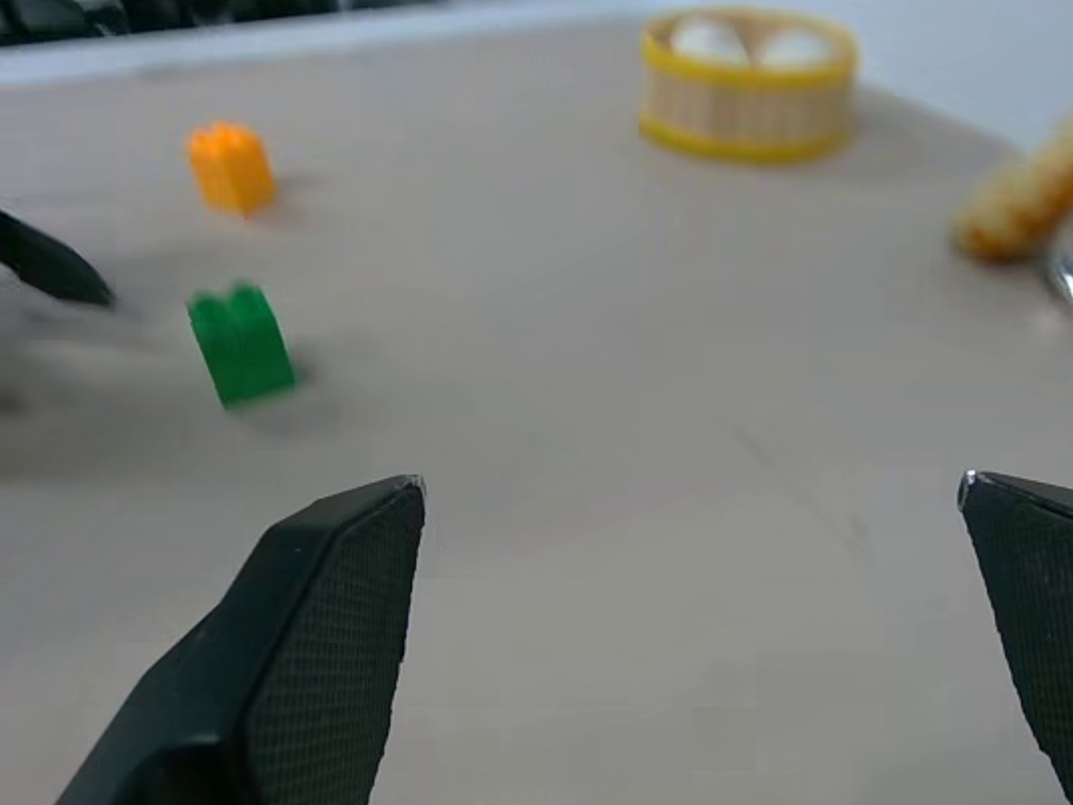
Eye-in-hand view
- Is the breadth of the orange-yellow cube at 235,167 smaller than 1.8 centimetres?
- No.
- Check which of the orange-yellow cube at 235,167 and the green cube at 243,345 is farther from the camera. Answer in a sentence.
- The orange-yellow cube is further.
